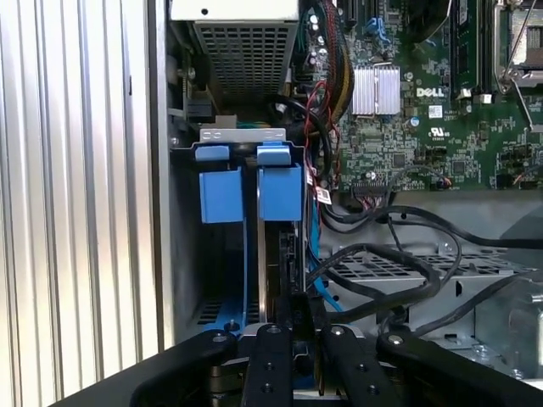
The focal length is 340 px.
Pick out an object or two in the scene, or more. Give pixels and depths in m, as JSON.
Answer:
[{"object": "disk", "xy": [284, 254], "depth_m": 0.173}, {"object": "motherboard", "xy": [442, 103], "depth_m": 0.315}]

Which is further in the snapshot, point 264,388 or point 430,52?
point 430,52

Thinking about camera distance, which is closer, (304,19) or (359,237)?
(304,19)

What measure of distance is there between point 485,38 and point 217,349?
34.6 cm

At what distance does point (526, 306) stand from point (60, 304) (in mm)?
373

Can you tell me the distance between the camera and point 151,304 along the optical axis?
12.83 inches

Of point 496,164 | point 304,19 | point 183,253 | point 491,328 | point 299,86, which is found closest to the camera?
point 183,253

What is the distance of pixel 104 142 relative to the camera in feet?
1.06

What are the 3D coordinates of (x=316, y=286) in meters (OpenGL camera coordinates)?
(0.030, -0.051, -0.219)

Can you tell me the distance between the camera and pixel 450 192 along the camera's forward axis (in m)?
0.33

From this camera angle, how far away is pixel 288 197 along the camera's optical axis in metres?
0.17

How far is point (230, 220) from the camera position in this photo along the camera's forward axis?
172 millimetres

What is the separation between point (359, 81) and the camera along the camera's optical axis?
0.30 meters

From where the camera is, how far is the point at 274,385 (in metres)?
0.08

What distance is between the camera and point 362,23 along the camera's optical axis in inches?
12.12

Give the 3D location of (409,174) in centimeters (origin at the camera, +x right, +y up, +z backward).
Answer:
(13.1, 3.2, -31.7)

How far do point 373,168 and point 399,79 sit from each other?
0.08 metres

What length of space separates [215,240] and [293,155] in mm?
160
